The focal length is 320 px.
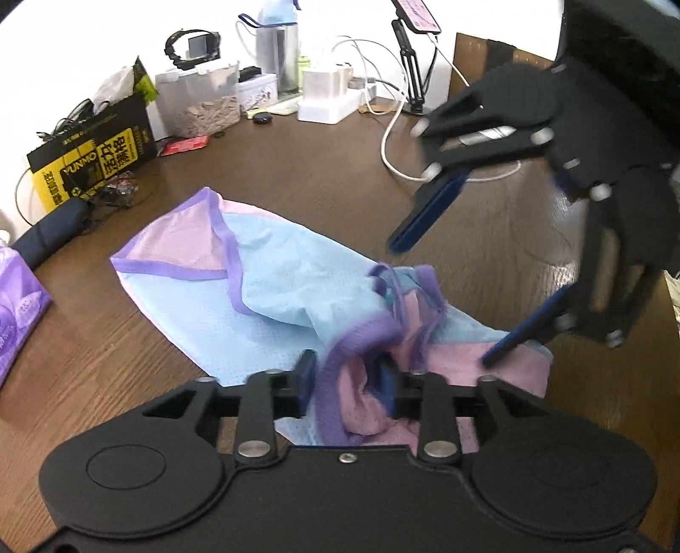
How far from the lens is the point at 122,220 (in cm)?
33.5

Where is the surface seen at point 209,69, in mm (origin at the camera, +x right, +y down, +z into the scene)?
(-217, -336, 393)

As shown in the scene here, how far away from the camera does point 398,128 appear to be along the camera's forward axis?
21.01 inches

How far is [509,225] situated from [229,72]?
1.637 ft

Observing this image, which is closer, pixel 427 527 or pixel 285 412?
pixel 427 527

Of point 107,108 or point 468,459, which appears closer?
point 468,459

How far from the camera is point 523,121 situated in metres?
0.13

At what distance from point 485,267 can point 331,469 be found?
27.1 cm

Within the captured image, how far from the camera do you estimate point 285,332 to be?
0.749ft

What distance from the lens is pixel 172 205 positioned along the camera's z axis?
0.36 metres

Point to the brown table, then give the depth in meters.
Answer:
(323, 179), 0.393 meters

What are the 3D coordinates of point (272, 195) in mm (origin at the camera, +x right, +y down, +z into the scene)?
(-88, -102, 366)

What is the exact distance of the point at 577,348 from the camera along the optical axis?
8.73 inches

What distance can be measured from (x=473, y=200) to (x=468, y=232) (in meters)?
0.07

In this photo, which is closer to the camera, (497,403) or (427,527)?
(427,527)

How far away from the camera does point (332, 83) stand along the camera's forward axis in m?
0.50

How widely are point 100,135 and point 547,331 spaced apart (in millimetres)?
554

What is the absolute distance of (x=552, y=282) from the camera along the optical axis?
0.27 metres
